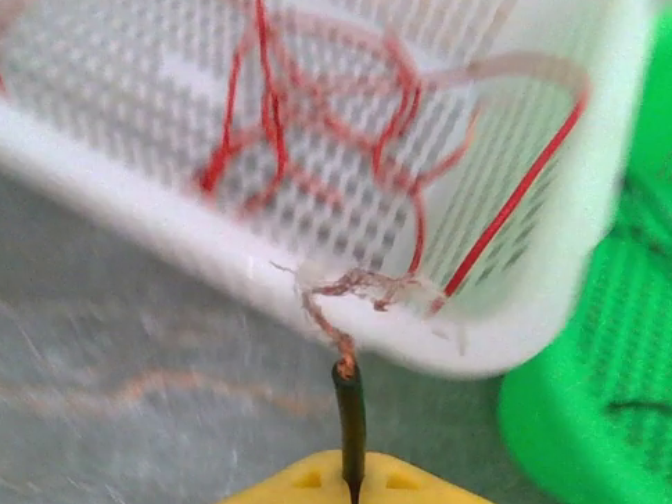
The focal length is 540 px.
farther from viewpoint pixel (x=474, y=47) vs the white lattice plastic basket at (x=611, y=90):
Pixel (x=474, y=47).
proximity winner pixel (x=49, y=381) vs pixel (x=291, y=297):
Pixel (x=291, y=297).
depth of pixel (x=18, y=22):
11.0 inches.
range to pixel (x=147, y=128):
10.5 inches.
camera-to-pixel (x=590, y=359) distance:
10.1 inches.
pixel (x=288, y=11) camera range:
12.9 inches.
